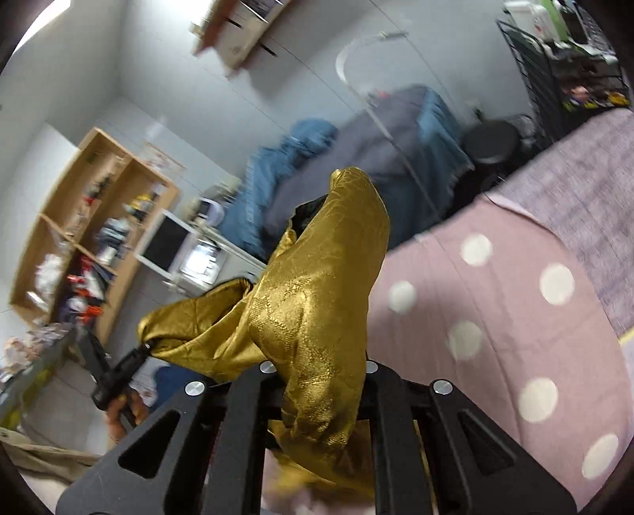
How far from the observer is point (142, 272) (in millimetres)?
1294

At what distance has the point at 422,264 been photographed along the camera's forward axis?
393mm

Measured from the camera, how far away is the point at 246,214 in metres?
1.410

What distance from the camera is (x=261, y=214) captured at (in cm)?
130.6

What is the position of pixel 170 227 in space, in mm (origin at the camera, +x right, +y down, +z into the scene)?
(-858, -176, 1221)

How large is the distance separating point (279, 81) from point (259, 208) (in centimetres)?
79.2

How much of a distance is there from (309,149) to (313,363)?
132.4cm

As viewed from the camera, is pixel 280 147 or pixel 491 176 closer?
pixel 491 176

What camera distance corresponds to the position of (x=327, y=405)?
0.067 m

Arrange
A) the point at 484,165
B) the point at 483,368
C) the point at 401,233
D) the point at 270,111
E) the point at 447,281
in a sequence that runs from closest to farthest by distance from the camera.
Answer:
1. the point at 483,368
2. the point at 447,281
3. the point at 484,165
4. the point at 401,233
5. the point at 270,111

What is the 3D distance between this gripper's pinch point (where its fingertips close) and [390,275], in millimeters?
331

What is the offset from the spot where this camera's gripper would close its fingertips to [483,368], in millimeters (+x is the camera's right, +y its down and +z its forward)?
(210, 105, 103)

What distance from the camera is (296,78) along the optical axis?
1.103 metres

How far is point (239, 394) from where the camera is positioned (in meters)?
0.068

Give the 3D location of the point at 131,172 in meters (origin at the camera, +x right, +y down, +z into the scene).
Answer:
(-1.294, -0.588, 1.233)

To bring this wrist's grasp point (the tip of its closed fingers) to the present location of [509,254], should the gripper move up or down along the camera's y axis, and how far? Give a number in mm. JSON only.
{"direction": "up", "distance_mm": 40}

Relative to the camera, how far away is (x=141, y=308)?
1248mm

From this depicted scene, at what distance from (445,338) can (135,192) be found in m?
1.821

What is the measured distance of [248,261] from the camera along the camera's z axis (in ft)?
4.597

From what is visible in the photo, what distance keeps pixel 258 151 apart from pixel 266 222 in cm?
64.7

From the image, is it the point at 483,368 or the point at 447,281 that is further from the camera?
the point at 447,281

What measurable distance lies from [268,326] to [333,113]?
144.0cm

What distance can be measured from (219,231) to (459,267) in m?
1.501

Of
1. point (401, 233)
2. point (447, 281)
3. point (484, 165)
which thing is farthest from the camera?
point (401, 233)

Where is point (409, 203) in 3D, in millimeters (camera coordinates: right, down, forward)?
(356, -209, 878)

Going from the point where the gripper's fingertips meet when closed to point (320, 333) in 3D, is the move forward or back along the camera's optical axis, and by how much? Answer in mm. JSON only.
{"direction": "back", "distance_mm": 52}

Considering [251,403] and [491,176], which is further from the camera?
[491,176]
